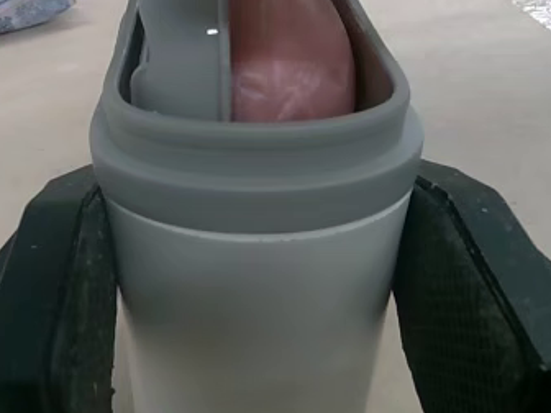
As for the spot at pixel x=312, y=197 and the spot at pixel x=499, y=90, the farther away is the spot at pixel x=499, y=90.
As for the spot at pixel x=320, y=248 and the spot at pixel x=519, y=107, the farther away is the spot at pixel x=519, y=107.
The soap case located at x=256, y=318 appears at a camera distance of 7.9 cm.
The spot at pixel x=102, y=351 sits 7.6 cm from the camera.
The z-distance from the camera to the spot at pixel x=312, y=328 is 8.2 cm.
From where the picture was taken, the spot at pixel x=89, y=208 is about 7.7 cm away.
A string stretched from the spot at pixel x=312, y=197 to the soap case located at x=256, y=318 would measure 1.8 cm.
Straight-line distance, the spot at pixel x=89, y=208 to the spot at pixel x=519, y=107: 18.9 cm.
